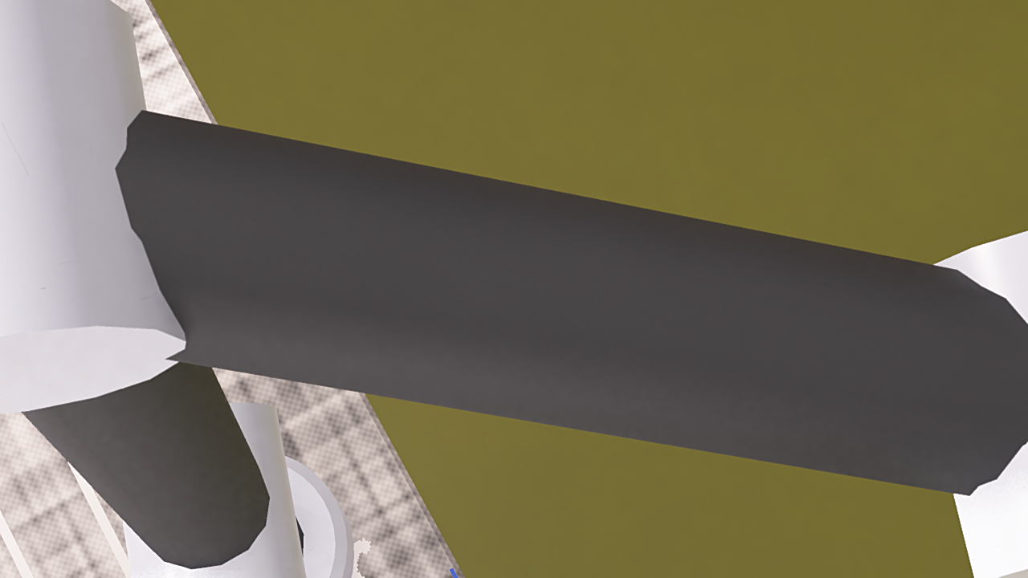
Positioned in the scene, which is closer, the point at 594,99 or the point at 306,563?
the point at 306,563

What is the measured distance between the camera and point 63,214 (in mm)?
369

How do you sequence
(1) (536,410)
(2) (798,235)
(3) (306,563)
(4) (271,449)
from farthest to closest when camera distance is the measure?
(2) (798,235), (3) (306,563), (4) (271,449), (1) (536,410)

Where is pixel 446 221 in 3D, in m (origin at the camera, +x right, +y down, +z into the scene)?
(-0.012, -0.012, 0.394)

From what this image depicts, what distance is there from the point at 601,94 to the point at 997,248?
1360mm

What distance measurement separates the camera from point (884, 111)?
1.768 meters

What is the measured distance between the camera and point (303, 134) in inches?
69.97

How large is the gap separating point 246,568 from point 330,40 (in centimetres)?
112.1

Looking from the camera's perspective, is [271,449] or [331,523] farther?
[331,523]

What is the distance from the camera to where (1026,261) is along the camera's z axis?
1.389 ft

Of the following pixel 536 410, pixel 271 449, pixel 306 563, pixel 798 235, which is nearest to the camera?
pixel 536 410

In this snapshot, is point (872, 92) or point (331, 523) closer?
point (331, 523)

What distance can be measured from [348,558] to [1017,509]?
448mm

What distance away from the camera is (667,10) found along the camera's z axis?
179.3 centimetres

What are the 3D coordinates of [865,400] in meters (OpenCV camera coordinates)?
(0.064, 0.020, 0.411)

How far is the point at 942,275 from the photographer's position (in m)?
0.426

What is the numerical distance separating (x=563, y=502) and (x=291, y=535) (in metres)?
0.979

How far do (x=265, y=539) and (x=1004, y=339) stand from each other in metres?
0.356

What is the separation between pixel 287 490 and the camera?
2.433ft

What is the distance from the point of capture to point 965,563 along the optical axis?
1.683 meters

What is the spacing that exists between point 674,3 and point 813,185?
186 mm

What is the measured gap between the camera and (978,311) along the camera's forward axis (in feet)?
1.378

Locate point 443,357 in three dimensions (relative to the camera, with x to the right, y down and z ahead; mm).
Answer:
(-12, 12, 395)
